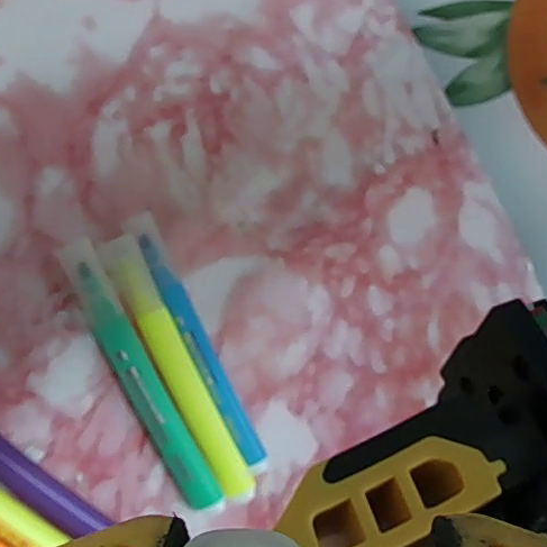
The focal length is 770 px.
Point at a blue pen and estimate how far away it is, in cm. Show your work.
Position in the image: (173, 291)
Opposite edges: (135, 217), (264, 469)
Size in pixels = sqrt((264 - 135)**2 + (469 - 217)**2) = 283 px
Physical size ~ 13.2 cm
Distance = focal length * physical size / size in pixels = 770 * 13.2 / 283 = 35.9 cm
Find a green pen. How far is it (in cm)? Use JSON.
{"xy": [114, 331], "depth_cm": 30.5}
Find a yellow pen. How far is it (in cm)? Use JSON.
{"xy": [124, 260], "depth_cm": 32.3}
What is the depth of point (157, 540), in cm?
7.9
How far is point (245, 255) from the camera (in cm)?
40.3
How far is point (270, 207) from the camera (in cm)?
43.4
